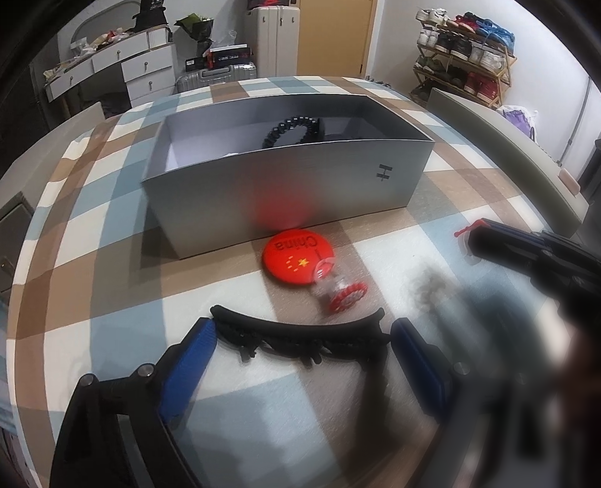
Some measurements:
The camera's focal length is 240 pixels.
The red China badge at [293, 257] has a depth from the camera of 13.8 centimetres.
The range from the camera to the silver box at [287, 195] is 13.4 centimetres.
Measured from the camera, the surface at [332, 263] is 13.8 centimetres away.
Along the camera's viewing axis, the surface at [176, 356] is 7.5 centimetres out.
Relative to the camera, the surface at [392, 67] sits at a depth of 162.9 centimetres.
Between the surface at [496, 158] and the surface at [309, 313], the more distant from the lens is the surface at [496, 158].
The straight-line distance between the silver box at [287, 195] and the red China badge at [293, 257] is 3.6 centimetres.
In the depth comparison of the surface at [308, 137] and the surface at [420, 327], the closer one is the surface at [420, 327].
